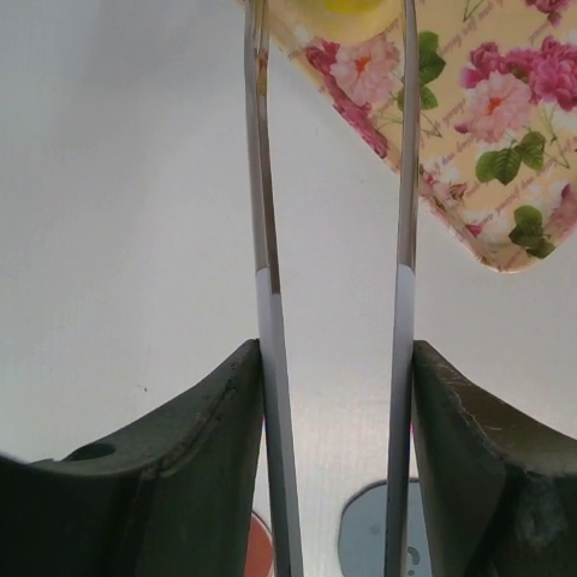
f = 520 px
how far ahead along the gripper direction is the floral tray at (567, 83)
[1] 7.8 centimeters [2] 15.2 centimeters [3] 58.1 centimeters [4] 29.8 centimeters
[2] 15.2 centimeters
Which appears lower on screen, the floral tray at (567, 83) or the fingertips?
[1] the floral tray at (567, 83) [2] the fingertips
[2] the fingertips
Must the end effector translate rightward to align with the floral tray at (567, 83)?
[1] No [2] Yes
[2] Yes
